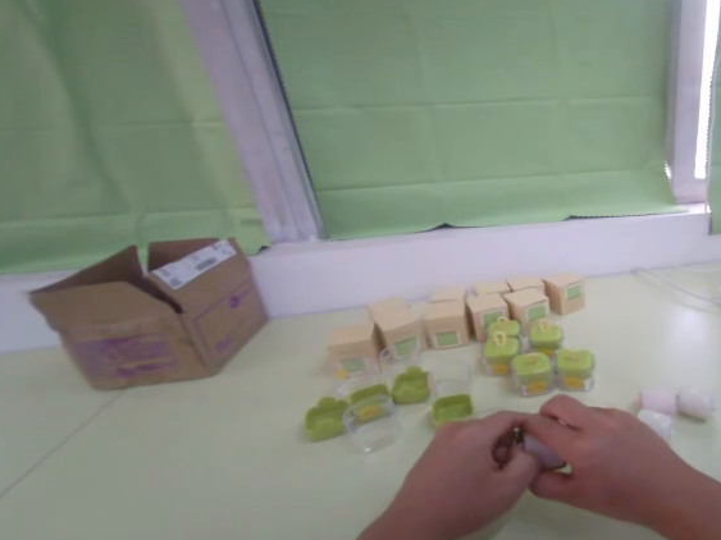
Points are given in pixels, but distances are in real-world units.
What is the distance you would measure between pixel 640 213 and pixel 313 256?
2.053 ft

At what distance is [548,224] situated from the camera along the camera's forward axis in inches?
28.63

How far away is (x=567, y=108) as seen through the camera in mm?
681

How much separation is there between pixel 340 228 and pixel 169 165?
0.319 m

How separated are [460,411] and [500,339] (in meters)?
0.114

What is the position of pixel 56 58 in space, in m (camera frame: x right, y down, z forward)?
(-0.465, -0.463, 0.854)

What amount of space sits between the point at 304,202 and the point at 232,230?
0.160 m

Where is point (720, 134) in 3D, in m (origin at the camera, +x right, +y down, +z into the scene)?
(0.619, -0.314, 0.549)

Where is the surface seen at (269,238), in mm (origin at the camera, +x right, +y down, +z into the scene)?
(-151, -80, 877)

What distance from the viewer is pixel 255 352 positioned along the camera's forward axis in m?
0.707

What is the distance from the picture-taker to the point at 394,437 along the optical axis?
0.480m

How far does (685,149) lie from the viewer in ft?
2.091

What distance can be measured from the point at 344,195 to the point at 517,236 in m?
0.349

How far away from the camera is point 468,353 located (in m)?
0.584

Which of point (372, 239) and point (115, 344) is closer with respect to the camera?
point (115, 344)

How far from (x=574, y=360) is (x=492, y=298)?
7.35 inches

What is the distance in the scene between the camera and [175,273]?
696 mm

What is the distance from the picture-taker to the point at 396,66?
0.717m

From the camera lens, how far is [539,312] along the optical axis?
0.571m
